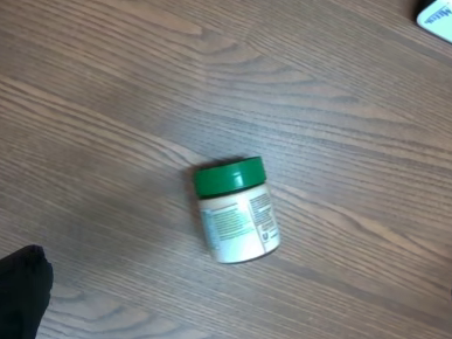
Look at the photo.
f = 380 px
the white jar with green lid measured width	0.061 m
